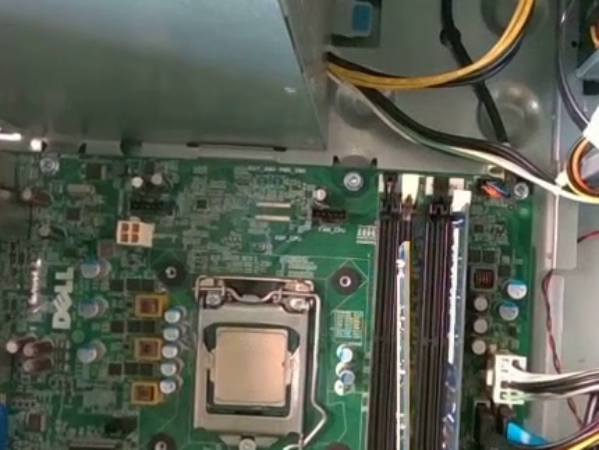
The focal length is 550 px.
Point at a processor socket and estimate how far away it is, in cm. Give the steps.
Position in the image: (257, 340)
Endpoints: (259, 444), (261, 278)
Span in pixels = sqrt((261 - 259)**2 + (444 - 278)**2) = 166 px
Actual span ~ 7.0 cm
Distance from the camera = focal length * actual span / span in pixels = 550 * 7.0 / 166 = 23.2 cm
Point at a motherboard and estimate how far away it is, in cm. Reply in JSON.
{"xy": [188, 315], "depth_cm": 23.5}
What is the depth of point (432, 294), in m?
0.228
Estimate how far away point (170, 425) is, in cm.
23.6
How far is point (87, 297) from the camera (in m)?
0.237
